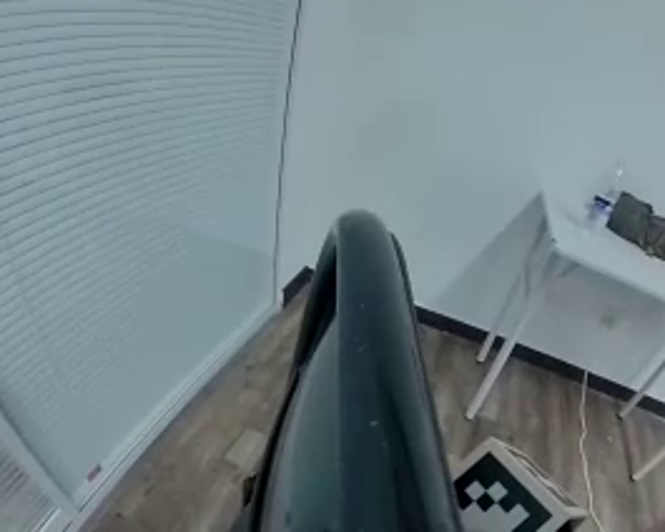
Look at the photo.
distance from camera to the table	0.82 metres
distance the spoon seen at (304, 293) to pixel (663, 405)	not in view
